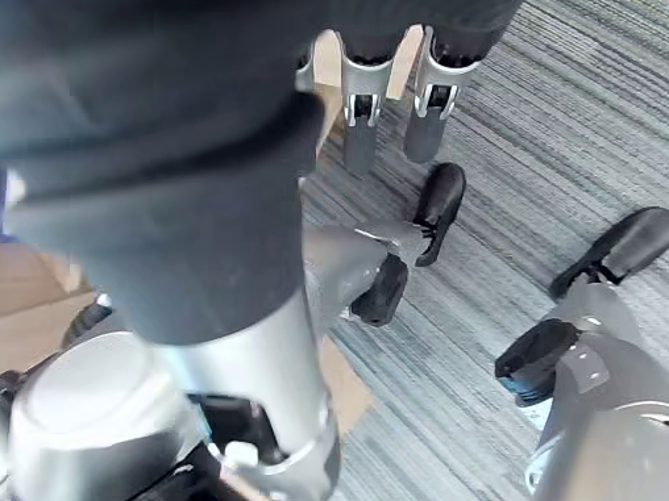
| the point at (x=107, y=289) camera range | 93 mm |
| the point at (x=132, y=200) camera range | 72 mm |
| the point at (x=121, y=360) camera range | 164 mm |
| the point at (x=160, y=412) camera range | 157 mm |
| the point at (x=535, y=288) camera range | 677 mm |
| the point at (x=447, y=170) camera range | 688 mm |
| lens-to-point at (x=632, y=101) distance | 557 mm |
